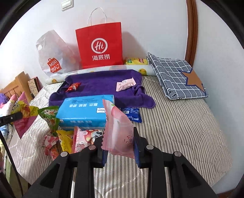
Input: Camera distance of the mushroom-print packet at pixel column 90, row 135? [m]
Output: approximately 0.170 m
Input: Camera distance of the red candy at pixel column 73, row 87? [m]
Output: approximately 0.346 m
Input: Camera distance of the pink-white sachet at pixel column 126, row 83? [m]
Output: approximately 0.349 m
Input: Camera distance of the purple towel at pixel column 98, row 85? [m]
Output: approximately 0.389 m
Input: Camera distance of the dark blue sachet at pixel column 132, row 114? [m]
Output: approximately 0.251 m
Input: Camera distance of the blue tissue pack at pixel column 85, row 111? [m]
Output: approximately 0.210 m
